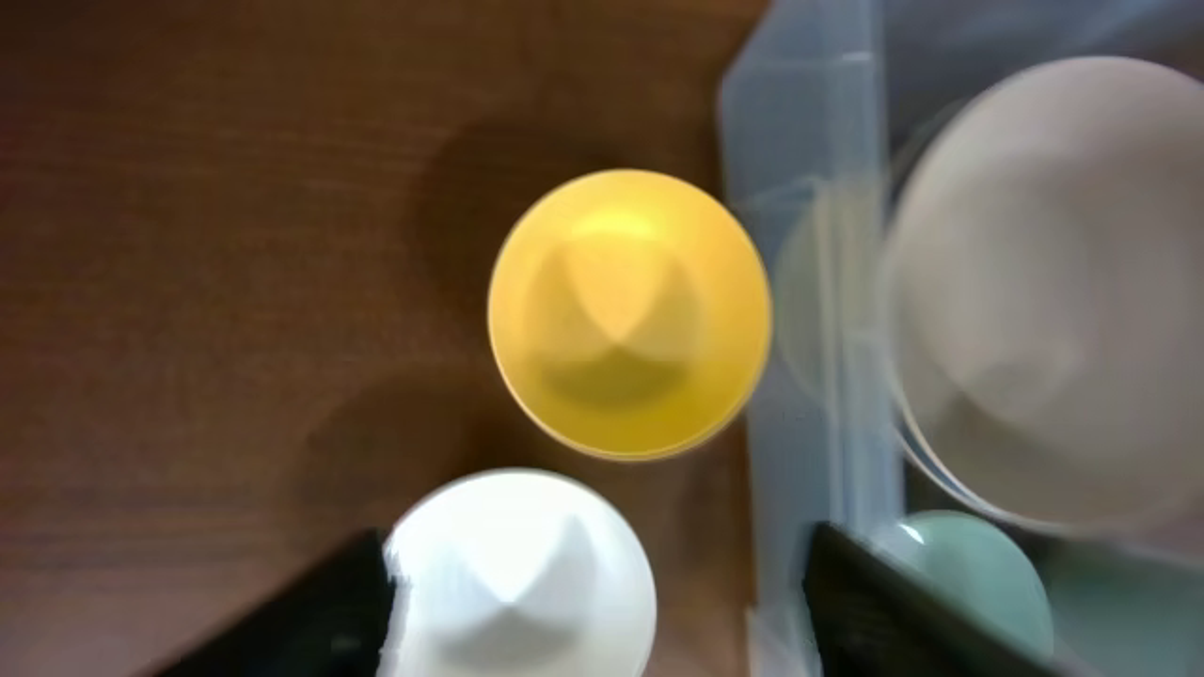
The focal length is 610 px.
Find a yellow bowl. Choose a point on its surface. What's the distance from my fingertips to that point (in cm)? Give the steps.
Where the fingertips would meet: at (598, 556), depth ≈ 9.5 cm
Yellow bowl: at (629, 290), depth ≈ 30.1 cm
Ahead = object depth - fingertip depth = 30.1 - 9.5 = 20.6 cm
Right of the fingertips ≈ 1.3 cm
Down from the fingertips ≈ -5.8 cm
Straight-line distance = sqrt(ahead^2 + right^2 + down^2) = sqrt(20.6^2 + 1.3^2 + (-5.8)^2) = 21.4 cm
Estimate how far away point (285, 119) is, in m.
0.27
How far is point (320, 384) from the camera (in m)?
0.27
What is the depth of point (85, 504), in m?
0.26
